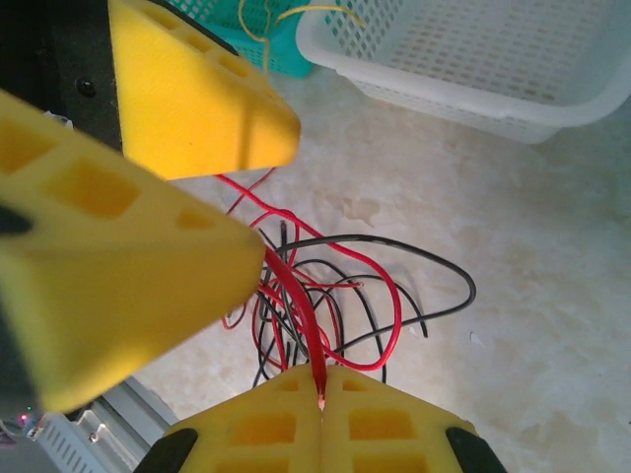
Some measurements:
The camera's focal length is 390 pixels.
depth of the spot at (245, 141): 11.9 cm
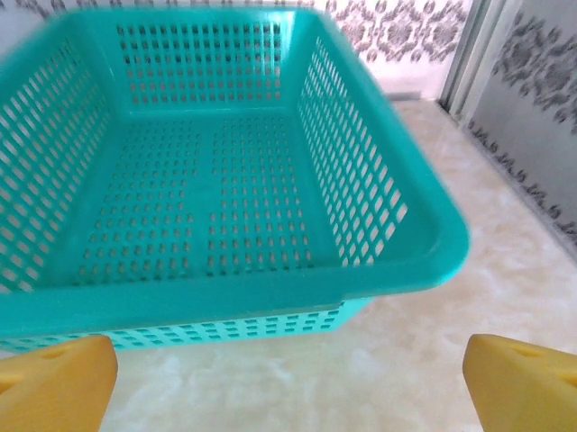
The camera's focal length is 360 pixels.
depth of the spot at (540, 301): 24.7 cm
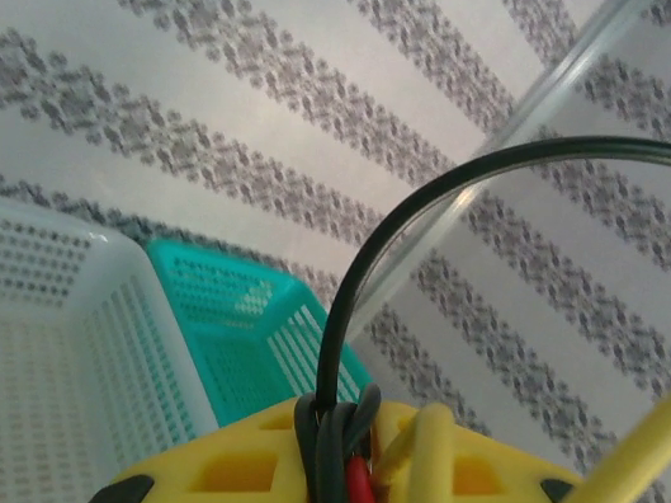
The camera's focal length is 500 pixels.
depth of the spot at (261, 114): 58.0 cm
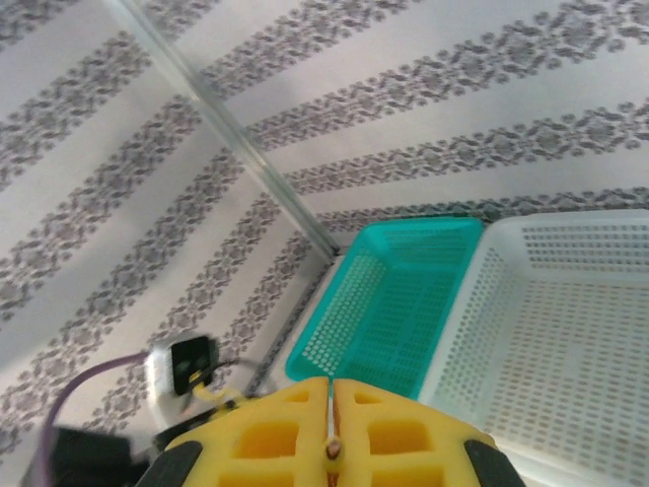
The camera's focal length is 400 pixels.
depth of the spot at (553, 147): 54.6 cm
